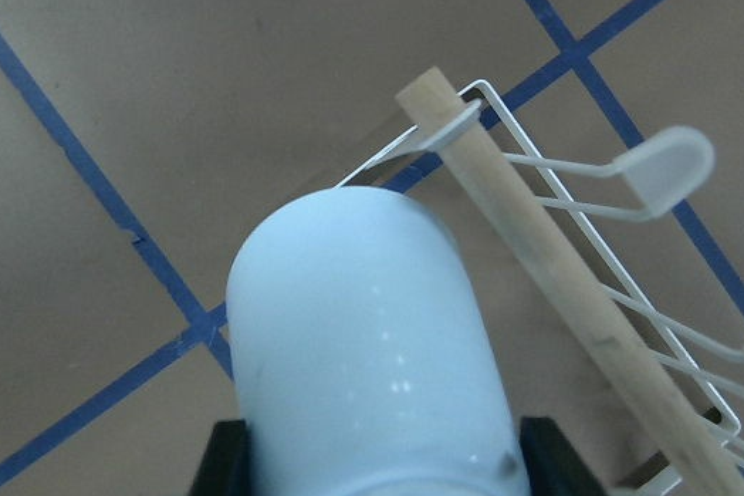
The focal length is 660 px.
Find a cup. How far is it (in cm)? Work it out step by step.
Location: (359, 356)
Opposite edges: (239, 398), (495, 361)
Size in the image = √((495 - 239)² + (398 - 361)²) = 259 px
Real size ≈ 6.1 cm
Distance = focal length × real size / size in the image = 660 × 6.1 / 259 = 15.5 cm
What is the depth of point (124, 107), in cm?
37.7
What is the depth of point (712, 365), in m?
0.389
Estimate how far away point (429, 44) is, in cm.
38.3
